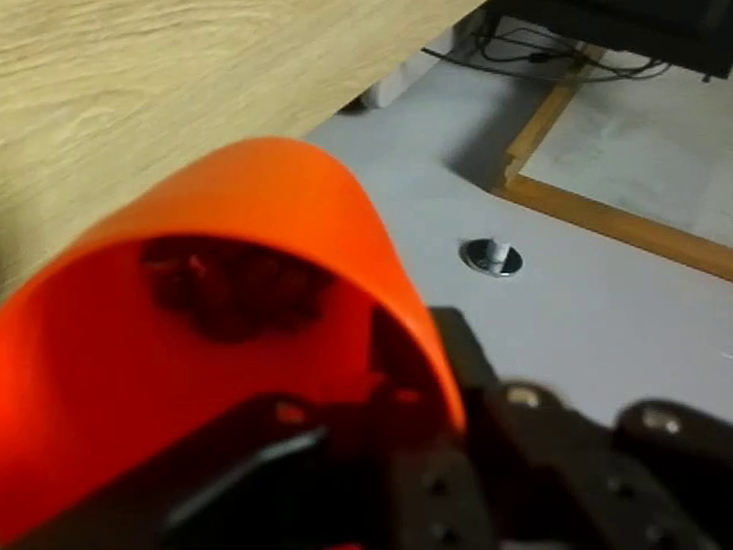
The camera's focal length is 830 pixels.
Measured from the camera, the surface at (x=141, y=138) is 35.4 cm away.
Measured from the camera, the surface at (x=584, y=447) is 11.4 cm away.
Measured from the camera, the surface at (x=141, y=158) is 36.0 cm away.
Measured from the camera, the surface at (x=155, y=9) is 32.9 cm away.
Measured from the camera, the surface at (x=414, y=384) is 13.4 cm away.
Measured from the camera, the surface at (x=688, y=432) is 12.3 cm away.
